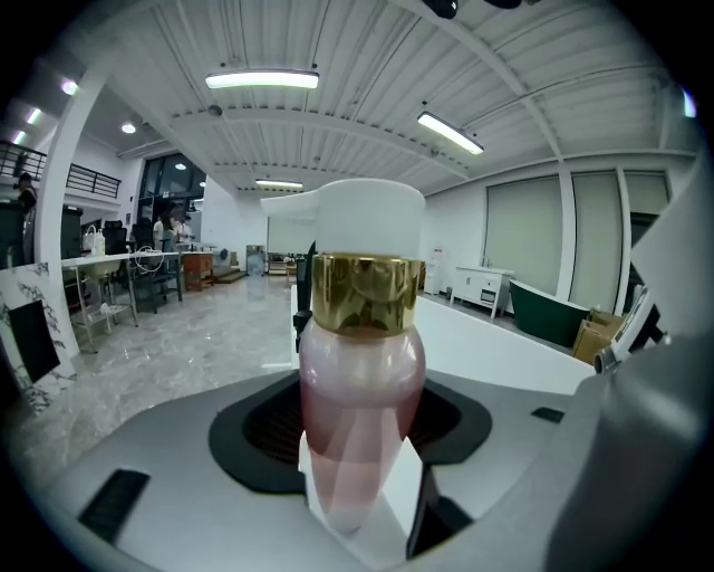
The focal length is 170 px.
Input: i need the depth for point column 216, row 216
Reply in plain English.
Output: Roughly 13.2 feet.
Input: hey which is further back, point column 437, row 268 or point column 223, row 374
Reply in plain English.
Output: My answer is point column 437, row 268.
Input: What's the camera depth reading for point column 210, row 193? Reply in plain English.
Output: 12.4 feet from the camera.
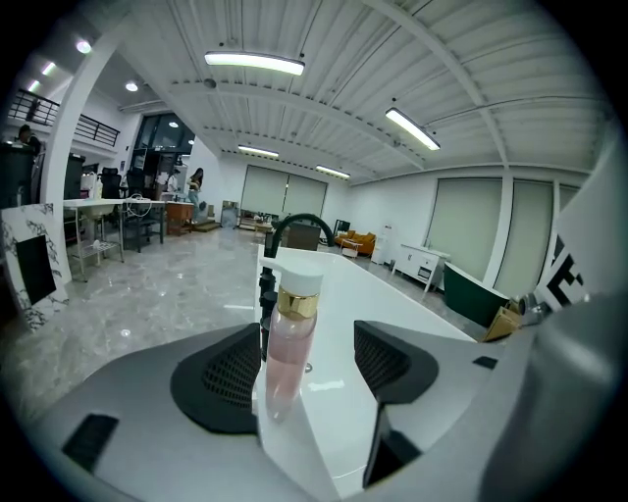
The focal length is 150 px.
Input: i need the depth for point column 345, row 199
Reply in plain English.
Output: Roughly 18.6 feet.
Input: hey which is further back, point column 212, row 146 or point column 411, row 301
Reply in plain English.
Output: My answer is point column 212, row 146.
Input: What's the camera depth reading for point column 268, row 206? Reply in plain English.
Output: 16.8 feet from the camera.
